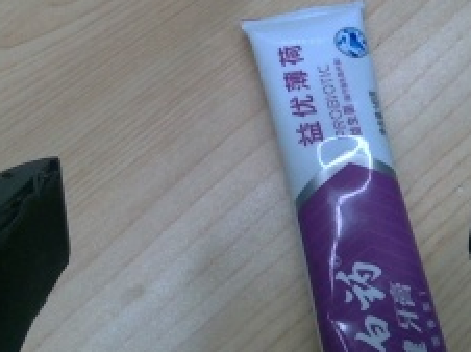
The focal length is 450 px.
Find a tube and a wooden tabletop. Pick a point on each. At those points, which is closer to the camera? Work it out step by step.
Tube: at (344, 203), depth ≈ 13.6 cm
Wooden tabletop: at (36, 34), depth ≈ 19.9 cm
Depths: 13.6 < 19.9
Closer to the camera: tube
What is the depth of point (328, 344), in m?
0.130
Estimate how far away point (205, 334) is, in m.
0.152
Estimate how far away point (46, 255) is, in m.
0.085
